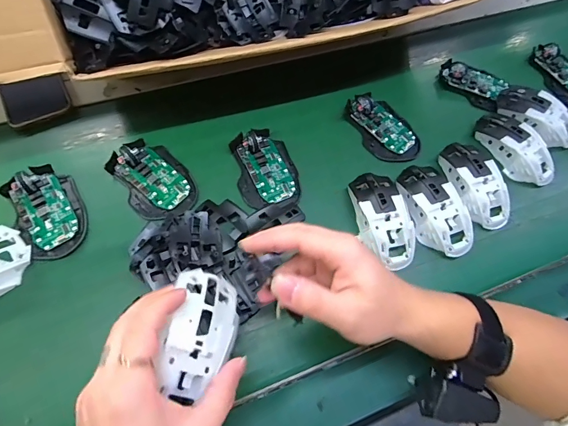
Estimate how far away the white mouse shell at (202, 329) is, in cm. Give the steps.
Endpoints: (213, 274), (183, 405)
True size: about 11.0 cm
Size in pixels = sqrt((213 - 183)^2 + (405 - 274)^2) = 134 px
Focal length: about 370 px
Distance from the camera = focal length * true size / size in pixels = 370 * 11.0 / 134 = 30.4 cm
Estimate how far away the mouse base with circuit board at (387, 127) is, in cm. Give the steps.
Endpoints: (348, 99), (413, 159)
True size: about 12.0 cm
Size in pixels = sqrt((413 - 348)^2 + (159 - 99)^2) = 88 px
Distance from the camera = focal length * true size / size in pixels = 370 * 12.0 / 88 = 50.5 cm
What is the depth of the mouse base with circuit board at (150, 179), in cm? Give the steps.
Endpoints: (127, 142), (176, 213)
True size: about 10.1 cm
Size in pixels = sqrt((176 - 127)^2 + (213 - 142)^2) = 86 px
Distance from the camera = focal length * true size / size in pixels = 370 * 10.1 / 86 = 43.5 cm
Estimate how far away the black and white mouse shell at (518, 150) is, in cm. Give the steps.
Endpoints: (488, 113), (547, 185)
True size: about 12.2 cm
Size in pixels = sqrt((547 - 488)^2 + (185 - 113)^2) = 93 px
Distance from the camera = focal length * true size / size in pixels = 370 * 12.2 / 93 = 48.5 cm
